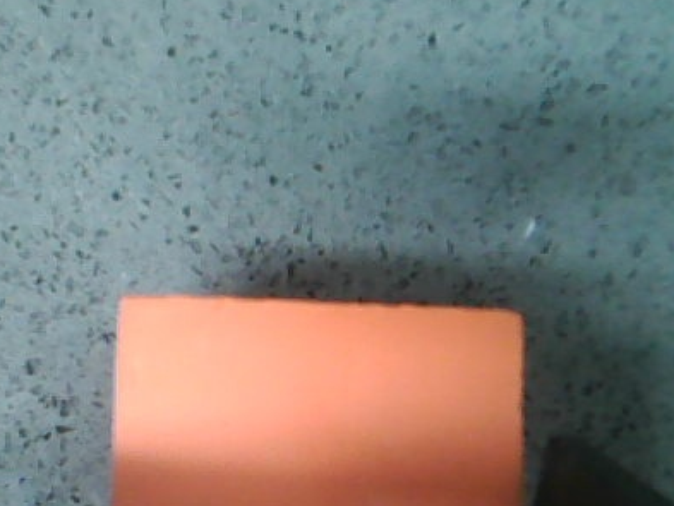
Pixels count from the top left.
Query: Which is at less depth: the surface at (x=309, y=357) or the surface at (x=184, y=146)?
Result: the surface at (x=309, y=357)
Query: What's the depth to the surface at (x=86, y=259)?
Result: 18.3 centimetres
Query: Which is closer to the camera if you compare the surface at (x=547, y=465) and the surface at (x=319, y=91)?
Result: the surface at (x=547, y=465)
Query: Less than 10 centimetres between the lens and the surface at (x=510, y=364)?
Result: no
